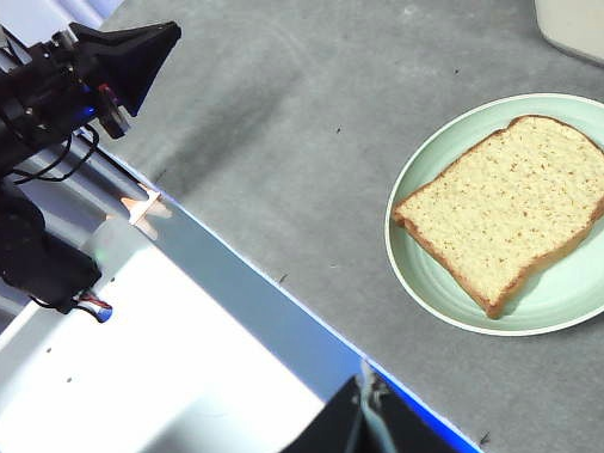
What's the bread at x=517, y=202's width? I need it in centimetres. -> About 13.8cm
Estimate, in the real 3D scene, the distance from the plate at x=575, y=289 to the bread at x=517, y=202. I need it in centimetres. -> About 7.4cm
